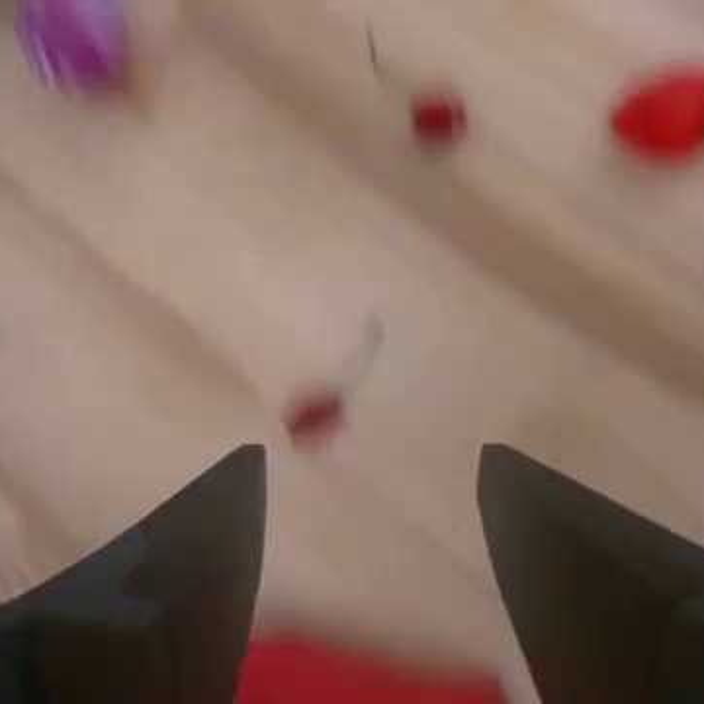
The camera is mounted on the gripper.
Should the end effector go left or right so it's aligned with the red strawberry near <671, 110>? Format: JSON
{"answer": "right"}
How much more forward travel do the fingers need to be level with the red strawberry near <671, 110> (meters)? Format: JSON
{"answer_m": 0.176}
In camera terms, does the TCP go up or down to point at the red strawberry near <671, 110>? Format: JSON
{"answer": "up"}
